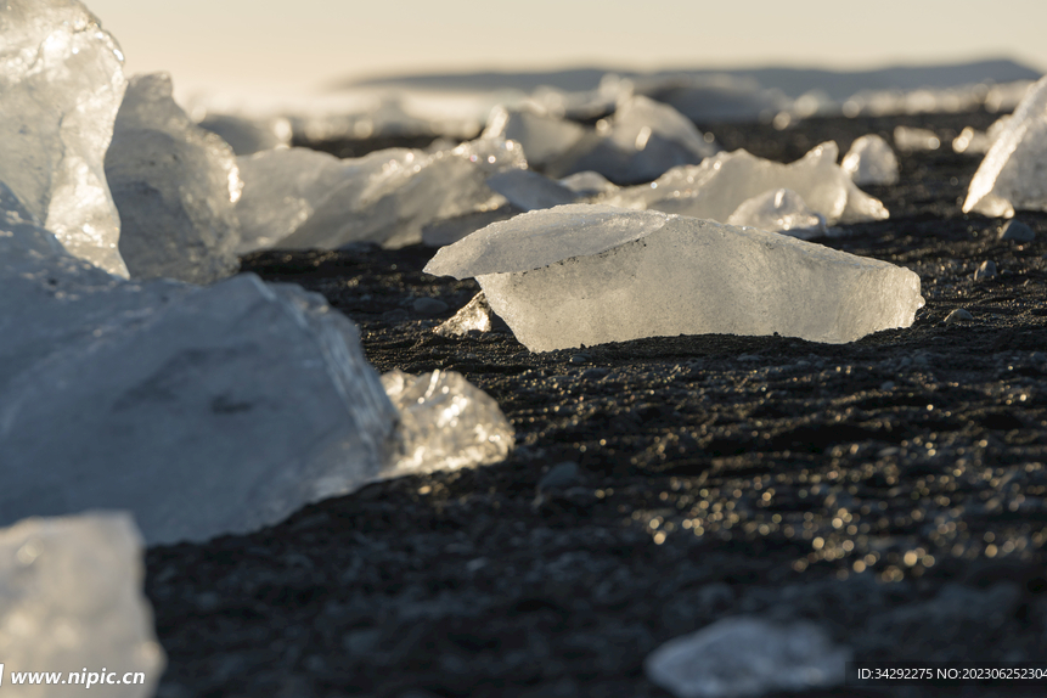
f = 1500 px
(1) From where this photo was taken, how far away is the ice chunk located at (671, 280)? [metres]
Solution: approximately 1.23 m
(2) From the camera, how far is point (151, 254)? [metres]
Solution: approximately 1.49 m
(3) Could you estimate how far point (887, 288) is from the camera? [metres]
Solution: approximately 1.20 m
(4) delta depth point (91, 90) vs point (387, 454)? [metres]
Solution: approximately 0.30 m
